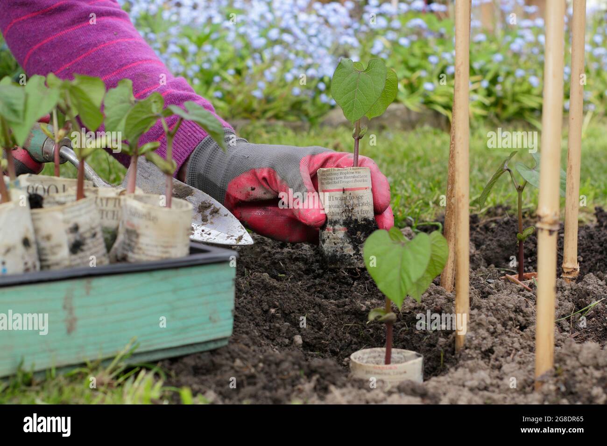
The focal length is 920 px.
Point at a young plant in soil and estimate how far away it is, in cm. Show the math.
Pixel: (402, 270)
Edge pixels: (384, 361), (419, 233)
Size in pixels = √((419 − 384)² + (361 − 233)²) = 133 px
Actual size ≈ 10.3 cm
Depth = focal length × actual size / size in pixels = 920 × 10.3 / 133 = 71.2 cm
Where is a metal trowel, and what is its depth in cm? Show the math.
Pixel: (154, 183)
Edge pixels: (30, 137), (252, 241)
Size in pixels = √((252 − 30)² + (241 − 137)²) = 245 px
Actual size ≈ 23.9 cm
Depth = focal length × actual size / size in pixels = 920 × 23.9 / 245 = 89.7 cm
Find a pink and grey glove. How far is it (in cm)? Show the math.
Pixel: (273, 179)
Edge pixels: (187, 169), (390, 207)
Size in pixels = √((390 − 187)² + (207 − 169)²) = 207 px
Actual size ≈ 21.0 cm
Depth = focal length × actual size / size in pixels = 920 × 21.0 / 207 = 93.3 cm
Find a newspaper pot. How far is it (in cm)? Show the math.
Pixel: (346, 215)
Edge pixels: (345, 267), (346, 167)
Size in pixels = √((346 − 345)² + (267 − 167)²) = 100 px
Actual size ≈ 9.6 cm
Depth = focal length × actual size / size in pixels = 920 × 9.6 / 100 = 88.3 cm
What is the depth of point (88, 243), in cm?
70.2
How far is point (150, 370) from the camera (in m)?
0.720
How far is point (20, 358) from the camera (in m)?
0.681
